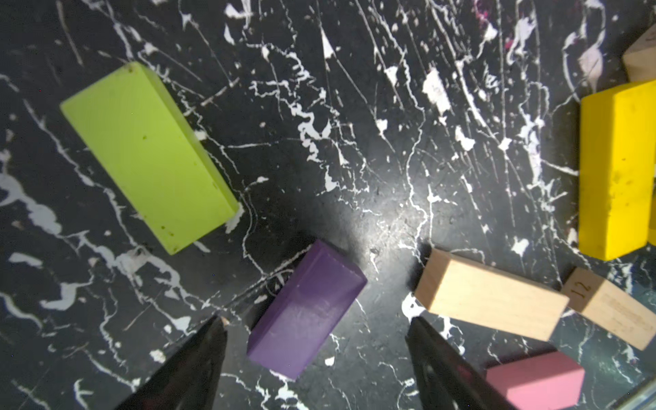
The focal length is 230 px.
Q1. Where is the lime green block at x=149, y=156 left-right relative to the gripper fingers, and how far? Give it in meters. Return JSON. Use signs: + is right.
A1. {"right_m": -0.063}

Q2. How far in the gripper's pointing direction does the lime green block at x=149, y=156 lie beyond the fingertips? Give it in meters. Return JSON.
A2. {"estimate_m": 0.019}

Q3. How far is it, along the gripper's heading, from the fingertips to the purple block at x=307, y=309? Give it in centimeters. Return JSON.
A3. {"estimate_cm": 1.1}

